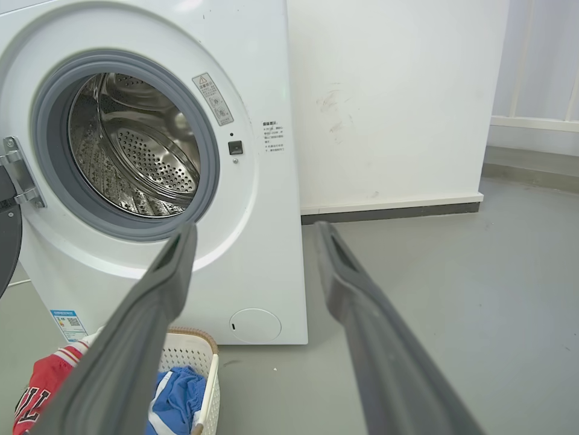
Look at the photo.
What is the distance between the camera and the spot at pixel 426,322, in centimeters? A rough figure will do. 75 cm
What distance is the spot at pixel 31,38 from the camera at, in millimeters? 395 mm
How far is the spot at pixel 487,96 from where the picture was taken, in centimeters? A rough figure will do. 99 cm
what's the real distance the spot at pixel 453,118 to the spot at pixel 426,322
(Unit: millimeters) 662 mm
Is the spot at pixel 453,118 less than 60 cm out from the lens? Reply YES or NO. NO
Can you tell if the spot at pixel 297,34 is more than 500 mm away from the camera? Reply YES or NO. YES
